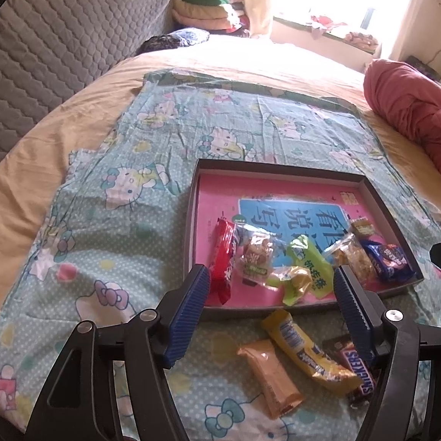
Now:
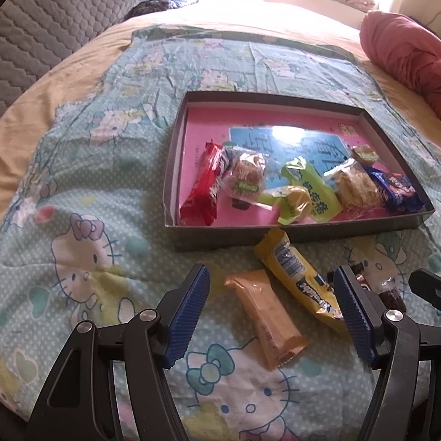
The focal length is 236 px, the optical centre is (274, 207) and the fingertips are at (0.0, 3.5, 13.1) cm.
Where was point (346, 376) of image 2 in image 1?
[335, 423]
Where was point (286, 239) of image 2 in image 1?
[289, 318]
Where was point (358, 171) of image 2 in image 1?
[355, 248]
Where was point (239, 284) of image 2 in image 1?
[250, 353]
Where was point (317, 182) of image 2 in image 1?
[318, 259]
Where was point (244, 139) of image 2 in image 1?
[252, 213]
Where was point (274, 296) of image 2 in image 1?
[277, 362]
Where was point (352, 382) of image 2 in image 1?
[340, 428]
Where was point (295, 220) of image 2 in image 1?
[298, 300]
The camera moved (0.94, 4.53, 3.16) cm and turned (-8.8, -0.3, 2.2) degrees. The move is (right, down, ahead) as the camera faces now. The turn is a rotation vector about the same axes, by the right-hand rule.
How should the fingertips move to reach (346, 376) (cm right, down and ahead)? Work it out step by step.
In image 1: (335, 423)
Lens distortion: too large to triangulate
Estimated depth ~ 14.7 cm
Right of the camera ~ 5.8 cm
Down from the camera ~ 13.5 cm
Offset = (right, down, depth) - fingertips = (5.8, 13.5, 14.7) - (0.0, 3.5, 13.1) = (5.8, 10.0, 1.6) cm
Would closing now pinch that exact spot? no
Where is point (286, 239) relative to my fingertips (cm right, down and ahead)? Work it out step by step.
In image 1: (289, 318)
Lens distortion: too large to triangulate
Estimated depth ~ 18.3 cm
Right of the camera = (x - centre x) * depth / focal length = (286 - 274) * 18.3 / 236 = 0.9 cm
Down from the camera = (y - centre y) * depth / focal length = (239 - 207) * 18.3 / 236 = 2.5 cm
Offset = (right, down, depth) - fingertips = (0.9, 2.5, 18.3) - (0.0, 3.5, 13.1) = (0.9, -1.0, 5.2) cm
Would closing now pinch that exact spot? no
